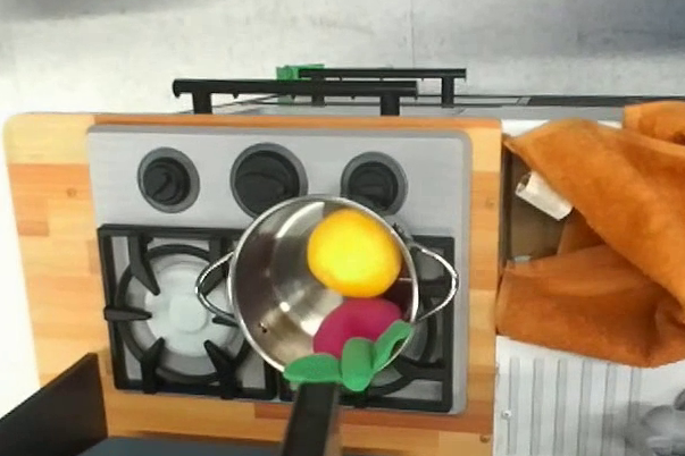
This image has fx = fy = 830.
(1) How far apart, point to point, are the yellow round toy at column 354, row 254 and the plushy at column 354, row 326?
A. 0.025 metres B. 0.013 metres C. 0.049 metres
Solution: C
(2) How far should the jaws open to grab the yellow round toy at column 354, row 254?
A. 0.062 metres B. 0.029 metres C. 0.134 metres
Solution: A
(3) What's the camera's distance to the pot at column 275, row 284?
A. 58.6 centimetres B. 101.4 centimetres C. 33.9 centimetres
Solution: A
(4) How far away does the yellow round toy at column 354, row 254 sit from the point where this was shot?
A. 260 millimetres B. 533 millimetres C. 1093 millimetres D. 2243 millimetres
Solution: B
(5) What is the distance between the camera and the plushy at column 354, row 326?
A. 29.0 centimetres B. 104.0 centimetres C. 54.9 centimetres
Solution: C
